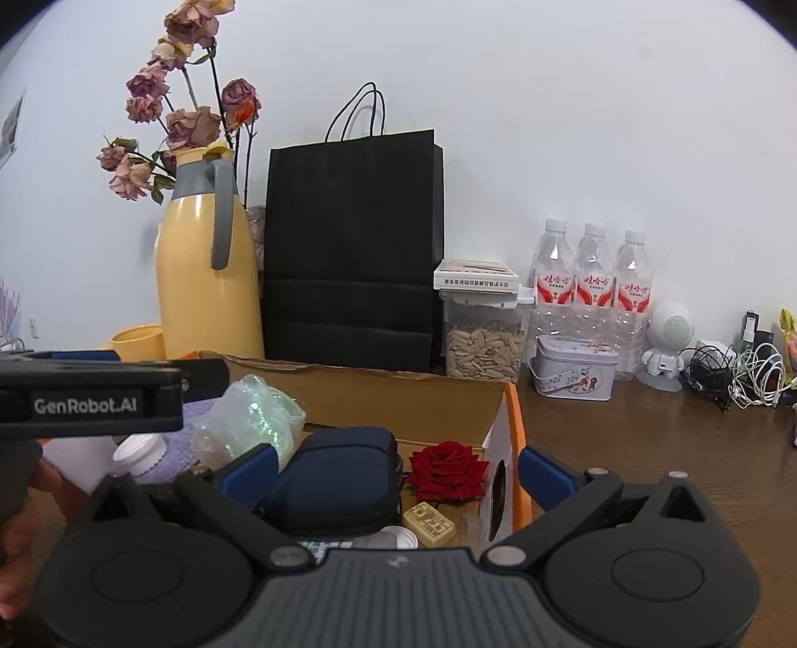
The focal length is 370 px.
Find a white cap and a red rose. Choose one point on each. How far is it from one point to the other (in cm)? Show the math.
White cap: at (139, 453), depth ≈ 18.5 cm
Red rose: at (447, 471), depth ≈ 24.9 cm
Offset in the image plane ≈ 19.6 cm
Depth offset = 24.9 − 18.5 = 6.4 cm
Distance = √(offset in the image plane² + depth offset²) = √(19.6² + 6.4²) = 20.6 cm
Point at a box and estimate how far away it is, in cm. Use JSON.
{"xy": [568, 368], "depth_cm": 42.1}
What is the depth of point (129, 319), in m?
0.758
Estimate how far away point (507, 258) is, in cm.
53.1
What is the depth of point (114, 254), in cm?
71.4
